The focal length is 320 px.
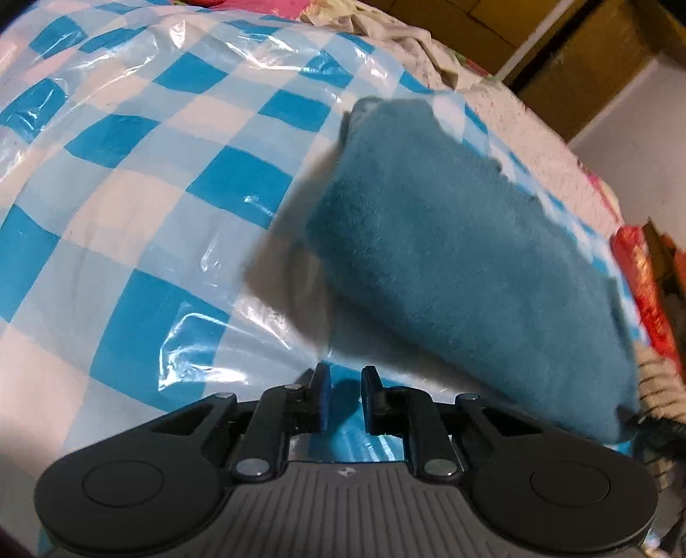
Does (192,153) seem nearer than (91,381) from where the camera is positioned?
No

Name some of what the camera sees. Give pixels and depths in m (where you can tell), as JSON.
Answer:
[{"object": "fuzzy teal garment", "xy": [463, 257]}, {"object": "blue-and-white checked plastic sheet", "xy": [142, 180], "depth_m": 0.150}]

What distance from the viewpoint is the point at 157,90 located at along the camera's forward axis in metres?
0.190

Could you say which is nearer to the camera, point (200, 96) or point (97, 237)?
point (97, 237)

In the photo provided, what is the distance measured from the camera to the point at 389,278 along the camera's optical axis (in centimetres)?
14.5

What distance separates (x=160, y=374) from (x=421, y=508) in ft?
0.383

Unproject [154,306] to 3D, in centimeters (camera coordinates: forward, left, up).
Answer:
(12.8, 8.8, -0.4)

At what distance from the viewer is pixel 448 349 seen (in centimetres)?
16.2

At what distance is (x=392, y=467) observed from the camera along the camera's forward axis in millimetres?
61

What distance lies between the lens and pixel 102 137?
0.150m

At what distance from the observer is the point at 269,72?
25.7 cm

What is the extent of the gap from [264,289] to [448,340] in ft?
0.322

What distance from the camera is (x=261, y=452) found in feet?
0.214

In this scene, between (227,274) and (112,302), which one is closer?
(112,302)

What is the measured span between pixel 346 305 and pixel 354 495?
13.1cm

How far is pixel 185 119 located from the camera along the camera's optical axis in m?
0.188

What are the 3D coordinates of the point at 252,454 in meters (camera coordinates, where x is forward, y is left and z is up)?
(0.064, 0.021, -0.036)

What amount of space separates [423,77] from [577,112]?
110.23 inches
